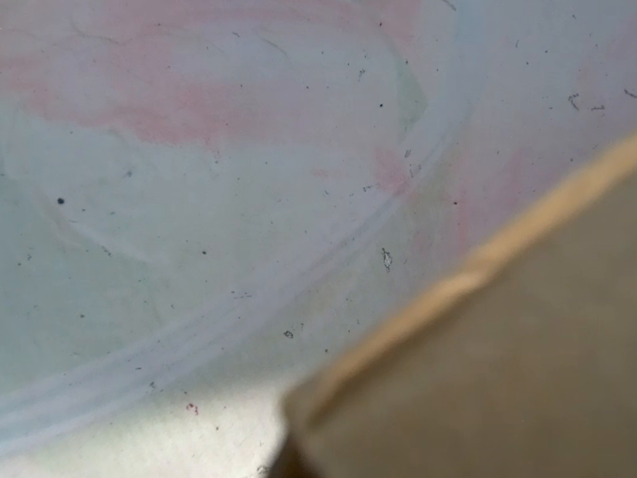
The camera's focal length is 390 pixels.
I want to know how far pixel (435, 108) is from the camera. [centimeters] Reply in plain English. The camera is 17cm from pixel (435, 108).
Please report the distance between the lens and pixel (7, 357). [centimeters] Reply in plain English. Depth: 15cm.
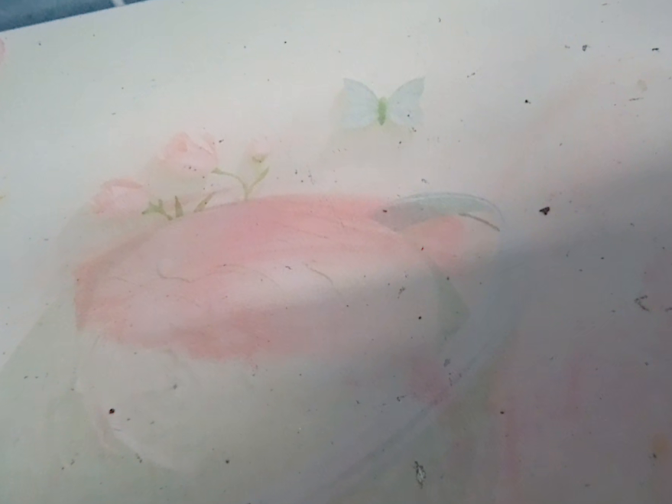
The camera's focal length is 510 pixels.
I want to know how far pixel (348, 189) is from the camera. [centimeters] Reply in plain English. The camera is 25cm from pixel (348, 189).
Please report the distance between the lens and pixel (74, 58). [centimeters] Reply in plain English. Depth: 33cm.
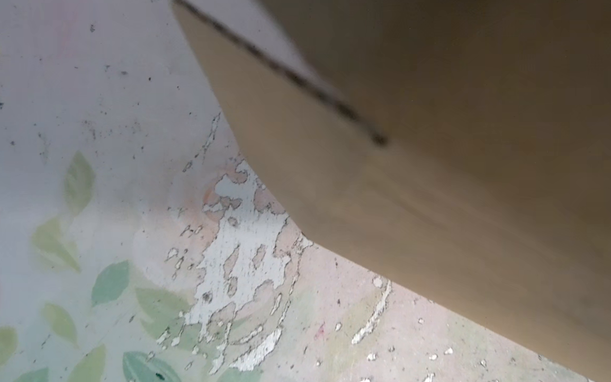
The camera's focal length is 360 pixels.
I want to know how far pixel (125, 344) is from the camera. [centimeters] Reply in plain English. The camera is 21cm from pixel (125, 344).
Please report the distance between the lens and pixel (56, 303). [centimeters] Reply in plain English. Depth: 22cm.
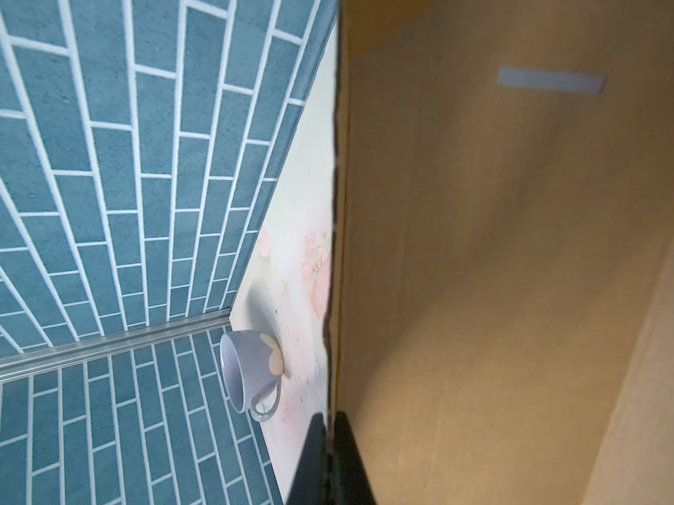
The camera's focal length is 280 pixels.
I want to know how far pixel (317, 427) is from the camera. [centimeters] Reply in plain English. The camera is 8cm from pixel (317, 427).
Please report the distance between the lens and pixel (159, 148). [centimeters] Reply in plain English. Depth: 34cm.
